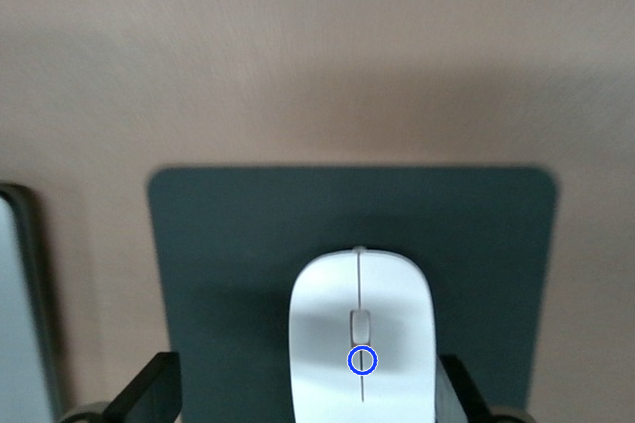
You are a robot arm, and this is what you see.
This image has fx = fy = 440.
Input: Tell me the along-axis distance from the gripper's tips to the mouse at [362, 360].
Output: 0.009 metres.
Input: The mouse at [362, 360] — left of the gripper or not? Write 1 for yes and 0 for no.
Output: 0
